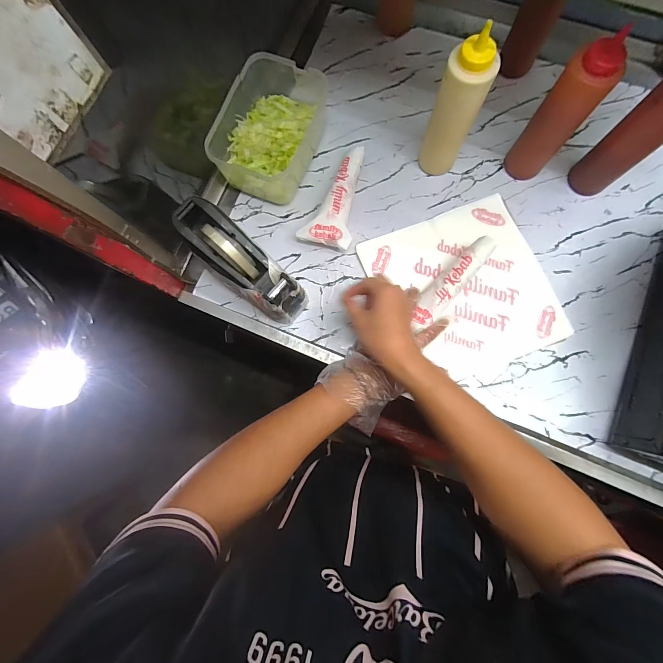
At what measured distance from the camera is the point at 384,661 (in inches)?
8.07

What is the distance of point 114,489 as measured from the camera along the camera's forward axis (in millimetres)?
1127

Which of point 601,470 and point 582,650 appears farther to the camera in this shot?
point 601,470

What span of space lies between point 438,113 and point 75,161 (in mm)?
580

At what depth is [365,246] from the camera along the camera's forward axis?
51.8 centimetres

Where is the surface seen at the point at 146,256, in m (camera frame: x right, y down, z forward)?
(-0.251, -0.101, 0.432)

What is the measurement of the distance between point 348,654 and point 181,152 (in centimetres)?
65.6

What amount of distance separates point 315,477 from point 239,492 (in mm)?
102

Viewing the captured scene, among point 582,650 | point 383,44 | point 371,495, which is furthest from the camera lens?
point 383,44

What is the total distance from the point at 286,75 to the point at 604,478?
2.510ft

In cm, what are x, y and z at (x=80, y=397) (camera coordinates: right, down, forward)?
(-76.3, 20.2, 96.8)

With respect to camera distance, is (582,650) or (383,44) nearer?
(582,650)

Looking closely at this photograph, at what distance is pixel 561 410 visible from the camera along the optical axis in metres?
0.468

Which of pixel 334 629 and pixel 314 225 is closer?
pixel 334 629

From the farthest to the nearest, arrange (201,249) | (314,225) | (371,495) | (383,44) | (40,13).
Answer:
(383,44) > (314,225) > (201,249) > (371,495) > (40,13)

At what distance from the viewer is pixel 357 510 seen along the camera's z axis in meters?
0.342

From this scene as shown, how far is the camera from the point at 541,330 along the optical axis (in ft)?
1.562

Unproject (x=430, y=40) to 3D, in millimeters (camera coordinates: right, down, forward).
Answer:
(174, -512, 560)

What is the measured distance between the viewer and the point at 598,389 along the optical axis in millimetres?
469

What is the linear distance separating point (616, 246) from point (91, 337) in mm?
1251

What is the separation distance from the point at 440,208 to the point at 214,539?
54.5 cm

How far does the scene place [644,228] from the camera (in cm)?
50.1

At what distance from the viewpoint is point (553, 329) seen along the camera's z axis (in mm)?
477
